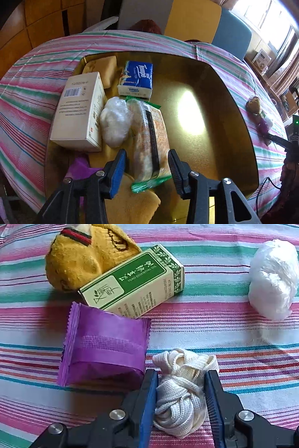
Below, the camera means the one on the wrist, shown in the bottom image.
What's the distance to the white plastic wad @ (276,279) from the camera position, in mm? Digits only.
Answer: 130
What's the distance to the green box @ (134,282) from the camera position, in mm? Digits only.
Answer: 134
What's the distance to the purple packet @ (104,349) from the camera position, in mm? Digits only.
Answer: 109
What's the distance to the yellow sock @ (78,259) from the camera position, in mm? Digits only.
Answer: 131
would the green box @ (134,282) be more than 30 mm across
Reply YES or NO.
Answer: YES.
